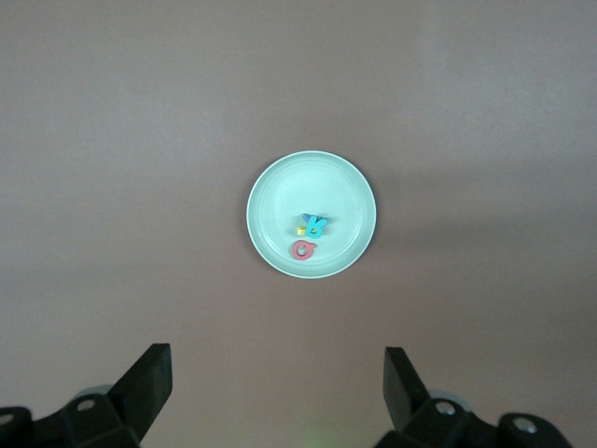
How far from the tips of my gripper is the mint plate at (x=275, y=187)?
42.5 cm
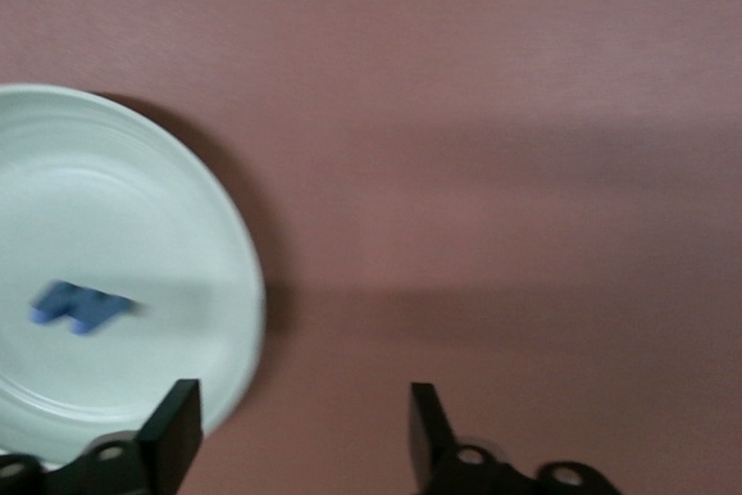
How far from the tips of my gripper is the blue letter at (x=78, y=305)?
14.3 cm
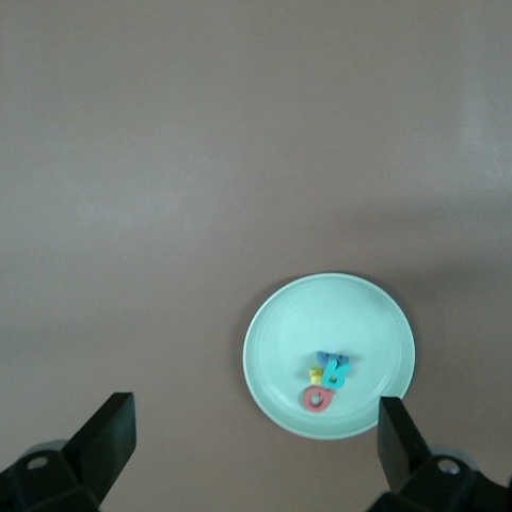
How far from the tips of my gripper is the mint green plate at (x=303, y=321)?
33.6 cm
